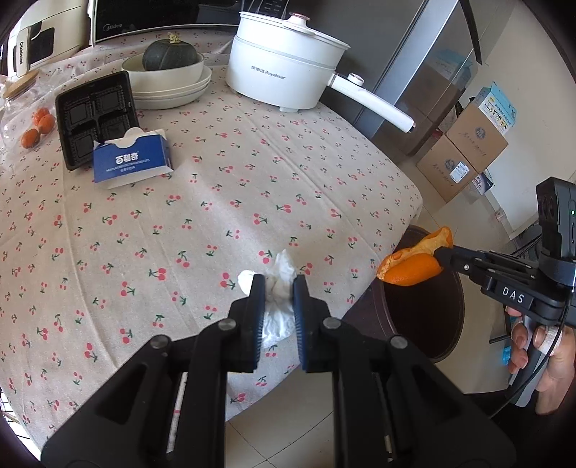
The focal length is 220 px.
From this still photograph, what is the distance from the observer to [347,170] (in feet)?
1.117

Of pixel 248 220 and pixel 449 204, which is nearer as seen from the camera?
pixel 248 220

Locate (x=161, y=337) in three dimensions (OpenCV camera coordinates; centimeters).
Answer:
(-4.3, 4.1, 6.5)

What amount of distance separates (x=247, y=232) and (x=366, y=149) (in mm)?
330

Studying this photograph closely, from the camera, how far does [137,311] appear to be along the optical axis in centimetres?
15.4

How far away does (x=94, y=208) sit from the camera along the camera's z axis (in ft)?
0.601

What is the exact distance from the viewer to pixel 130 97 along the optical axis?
0.694ft

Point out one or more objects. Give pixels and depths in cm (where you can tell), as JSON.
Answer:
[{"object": "tissue", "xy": [277, 288], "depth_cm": 12.3}, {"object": "tray", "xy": [95, 117]}, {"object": "pot", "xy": [288, 77], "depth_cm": 32.8}, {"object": "peel", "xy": [414, 265], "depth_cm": 17.5}, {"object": "counter cloth", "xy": [223, 202], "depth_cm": 23.2}, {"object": "carton", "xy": [131, 164], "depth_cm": 20.0}]

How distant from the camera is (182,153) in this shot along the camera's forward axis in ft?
0.832

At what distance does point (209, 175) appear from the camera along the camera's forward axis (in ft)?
0.805

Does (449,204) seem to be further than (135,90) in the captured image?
Yes

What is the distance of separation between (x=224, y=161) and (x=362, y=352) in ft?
0.851

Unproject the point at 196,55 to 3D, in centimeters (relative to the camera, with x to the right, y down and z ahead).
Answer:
(-14.4, -29.8, 28.2)

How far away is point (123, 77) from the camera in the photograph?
0.638 ft

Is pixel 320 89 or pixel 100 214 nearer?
pixel 100 214

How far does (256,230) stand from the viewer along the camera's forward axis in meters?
0.224

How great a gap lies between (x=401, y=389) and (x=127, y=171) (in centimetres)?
27.3

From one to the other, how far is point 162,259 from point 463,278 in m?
1.220
